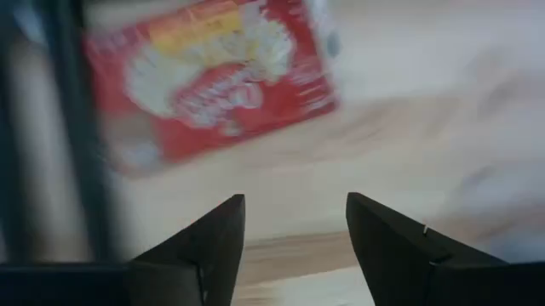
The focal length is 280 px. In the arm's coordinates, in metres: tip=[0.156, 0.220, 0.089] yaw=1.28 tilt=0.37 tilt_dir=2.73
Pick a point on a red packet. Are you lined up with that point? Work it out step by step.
Red packet: at (209, 81)
Where the gripper would land: (281, 183)
Offset right in the picture ≈ -0.051 m
Offset up in the picture ≈ 0.073 m
Picture right, in the arm's axes = (cos(yaw), sin(yaw)) = (cos(1.28), sin(1.28)) = (0.287, 0.958)
Picture up, in the arm's axes = (-sin(yaw), cos(yaw)) = (-0.958, 0.287)
Move = offset right × picture right + offset up × picture up = -0.051 × (0.287, 0.958) + 0.073 × (-0.958, 0.287) = (-0.085, -0.028) m
Target = tip + move = (0.156, 0.220) + (-0.085, -0.028) = (0.071, 0.192) m
Distance to move = √((-0.085)² + (-0.028)²) = 0.089 m
Lined up (within 0.02 m)? 0.089 ≥ 0.02, so no
